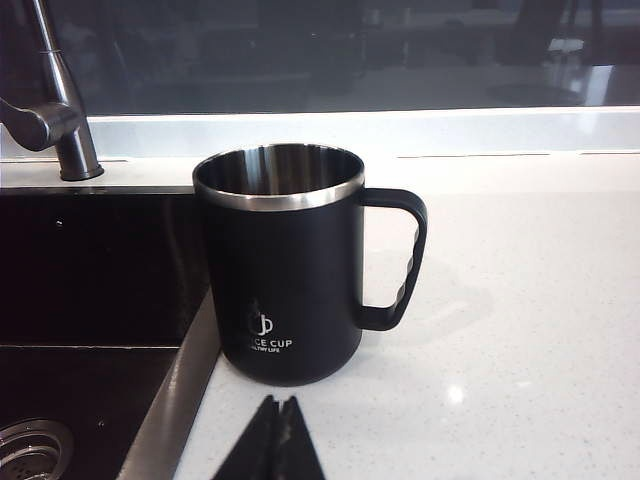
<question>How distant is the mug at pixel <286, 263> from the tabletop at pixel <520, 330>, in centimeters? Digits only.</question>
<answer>16.2</answer>
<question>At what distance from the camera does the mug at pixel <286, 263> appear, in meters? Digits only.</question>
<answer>0.201</answer>
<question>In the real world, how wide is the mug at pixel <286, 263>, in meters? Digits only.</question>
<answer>0.107</answer>
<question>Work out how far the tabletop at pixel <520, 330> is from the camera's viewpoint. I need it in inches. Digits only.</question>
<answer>10.9</answer>
